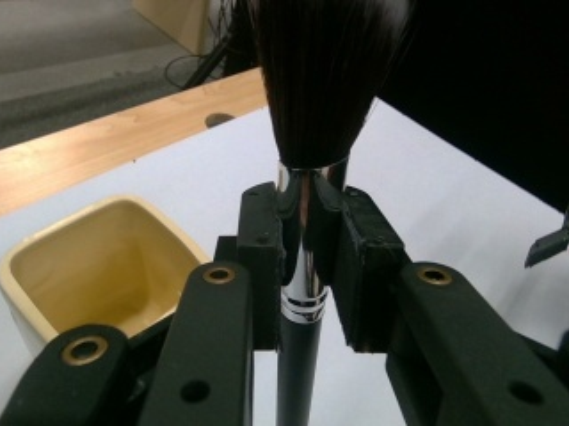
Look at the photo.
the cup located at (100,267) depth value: 23.2 cm
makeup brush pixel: (320,78)
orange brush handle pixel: no orange brush handle in view
